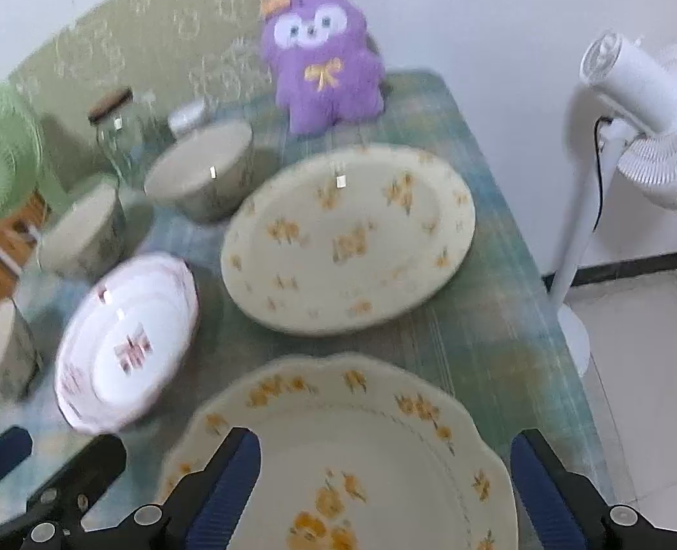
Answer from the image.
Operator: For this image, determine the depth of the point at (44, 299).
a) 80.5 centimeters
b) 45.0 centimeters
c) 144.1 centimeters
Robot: b
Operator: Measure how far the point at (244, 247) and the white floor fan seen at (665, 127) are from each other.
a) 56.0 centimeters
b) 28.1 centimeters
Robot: a
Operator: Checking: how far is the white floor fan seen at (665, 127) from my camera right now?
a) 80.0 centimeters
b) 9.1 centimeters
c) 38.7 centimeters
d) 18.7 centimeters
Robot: c
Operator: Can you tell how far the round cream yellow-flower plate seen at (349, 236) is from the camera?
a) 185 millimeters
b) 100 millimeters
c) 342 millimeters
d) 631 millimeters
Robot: c
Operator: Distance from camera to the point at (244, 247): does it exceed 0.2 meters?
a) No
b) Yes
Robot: b
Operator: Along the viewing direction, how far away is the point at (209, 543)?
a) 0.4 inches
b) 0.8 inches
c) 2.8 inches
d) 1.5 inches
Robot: c
